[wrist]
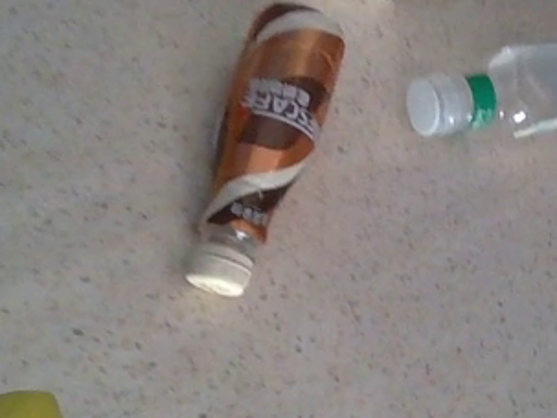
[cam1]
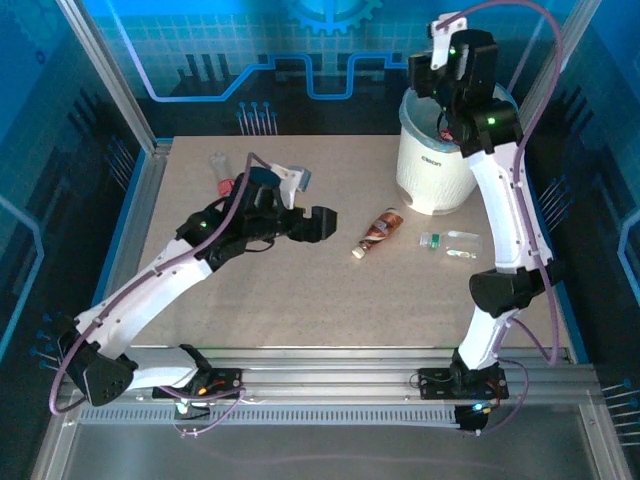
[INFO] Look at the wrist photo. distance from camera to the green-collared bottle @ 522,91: 18.1 inches
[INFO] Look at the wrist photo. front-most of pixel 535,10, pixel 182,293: pixel 182,293
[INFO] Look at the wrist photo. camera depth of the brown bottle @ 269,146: 15.1 inches
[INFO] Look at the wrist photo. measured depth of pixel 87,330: 14.5 inches
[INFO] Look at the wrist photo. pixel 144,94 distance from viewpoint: 16.7 inches
